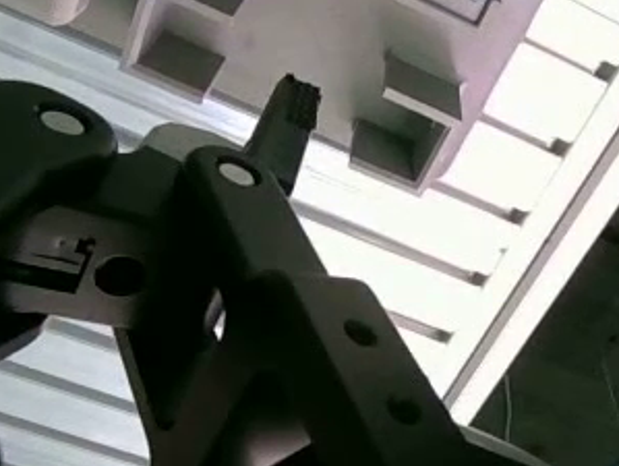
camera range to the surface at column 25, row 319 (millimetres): 109
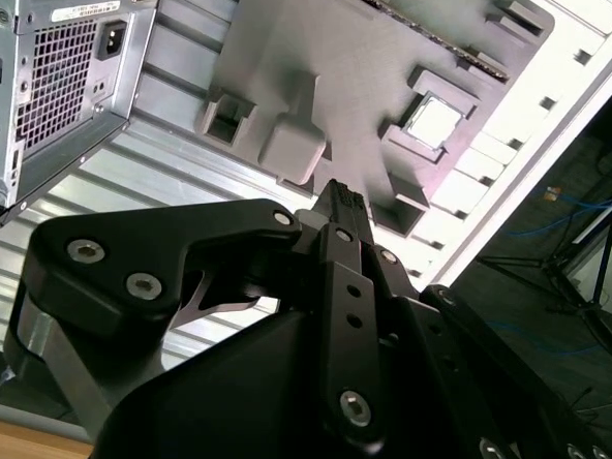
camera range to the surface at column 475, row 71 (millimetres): 298
